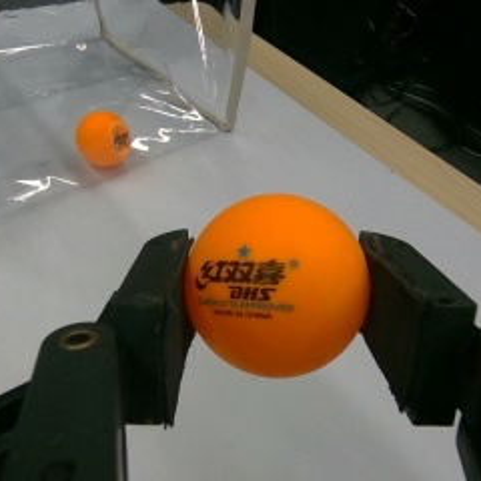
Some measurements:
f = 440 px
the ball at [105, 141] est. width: 3.8 centimeters
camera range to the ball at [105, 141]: 31.3 centimeters
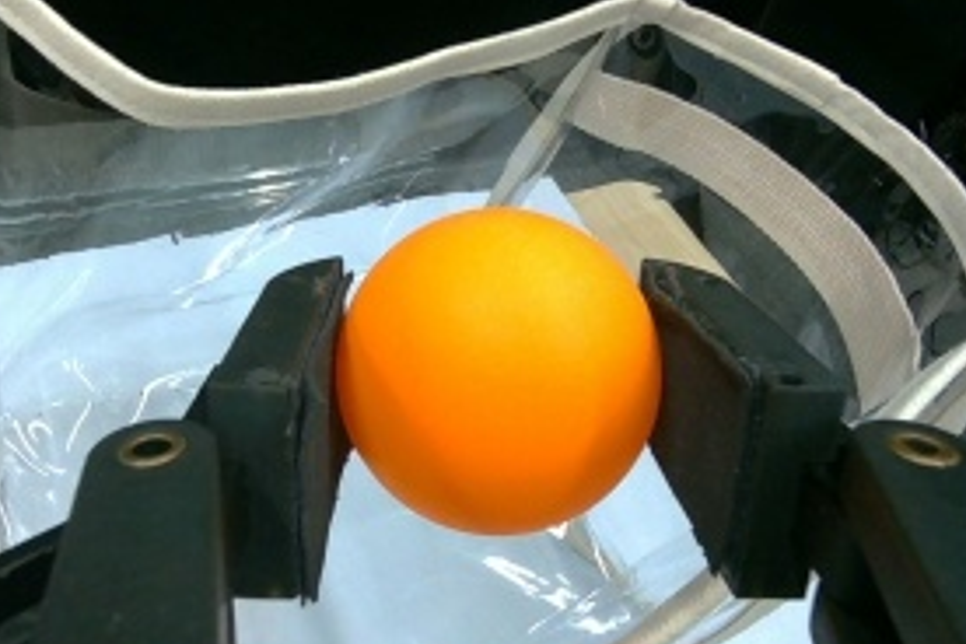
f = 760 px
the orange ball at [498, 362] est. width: 3.8 centimeters
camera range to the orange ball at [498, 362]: 8.2 centimeters
